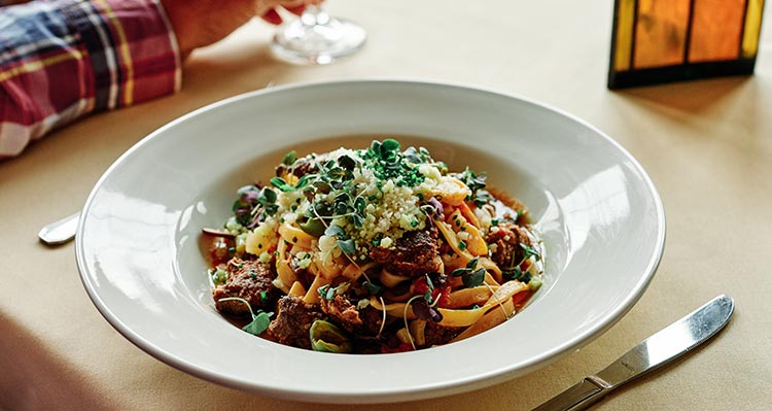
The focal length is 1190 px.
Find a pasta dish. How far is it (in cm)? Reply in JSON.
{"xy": [374, 253], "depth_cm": 56.3}
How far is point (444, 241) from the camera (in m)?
0.591
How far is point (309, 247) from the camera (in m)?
0.593
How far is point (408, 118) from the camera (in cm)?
70.5
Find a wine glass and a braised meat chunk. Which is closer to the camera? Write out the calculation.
Wine glass: at (317, 38), depth: about 87.9 cm
Braised meat chunk: at (246, 287), depth: about 58.3 cm
Compare the depths: 58.3 < 87.9
Closer to the camera: braised meat chunk
